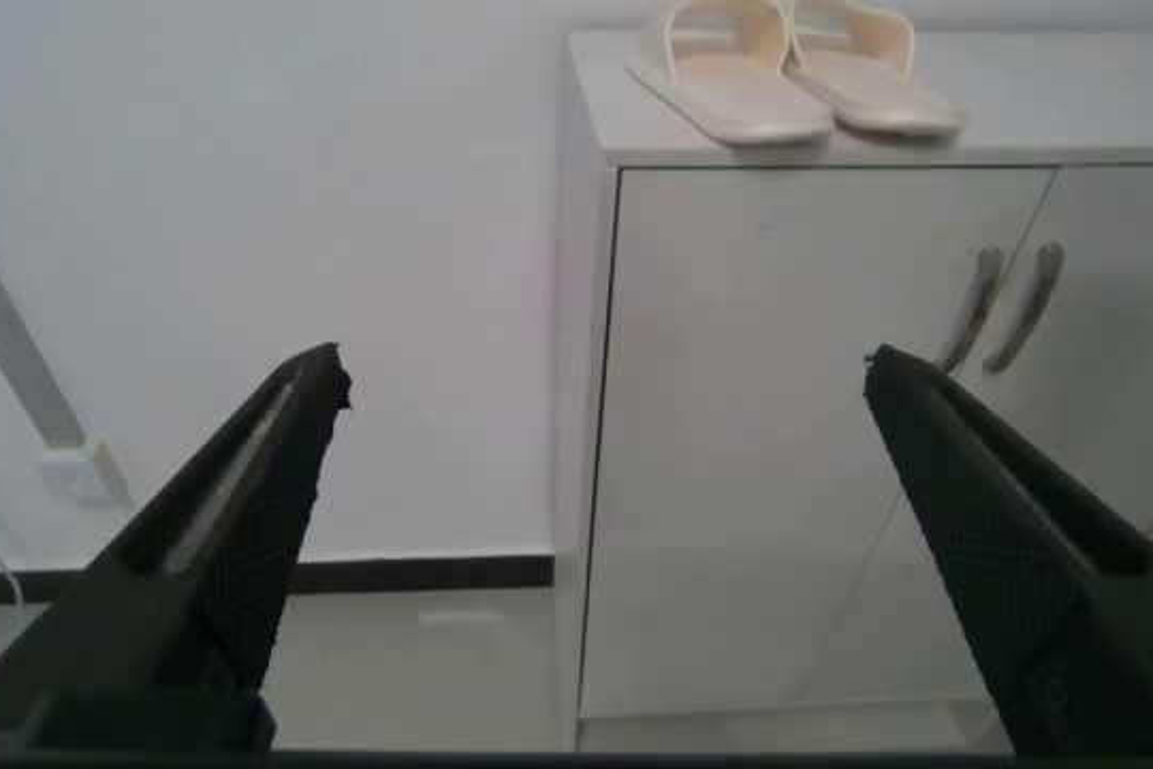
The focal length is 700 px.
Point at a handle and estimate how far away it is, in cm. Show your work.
Pixel: (1051, 257)
Edges: (997, 372), (1059, 246)
Apparent span = sqrt((1059 - 997)**2 + (372 - 246)**2) = 140 px
Real span ~ 8.1 cm
Depth = focal length * real span / apparent span = 700 * 8.1 / 140 = 40.5 cm
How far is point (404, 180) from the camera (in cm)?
56.6
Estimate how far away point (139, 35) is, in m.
0.487
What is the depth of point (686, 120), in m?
0.346
